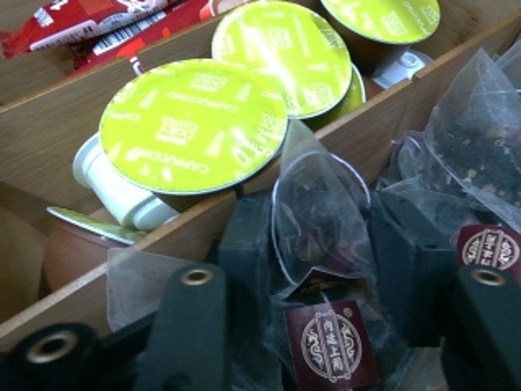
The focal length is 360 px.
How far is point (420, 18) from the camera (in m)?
0.141
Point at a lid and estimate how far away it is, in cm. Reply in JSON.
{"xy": [194, 118], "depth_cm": 10.0}
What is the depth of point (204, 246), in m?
0.095
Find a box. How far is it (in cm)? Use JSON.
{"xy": [20, 129], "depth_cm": 11.7}
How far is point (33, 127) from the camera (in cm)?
11.9
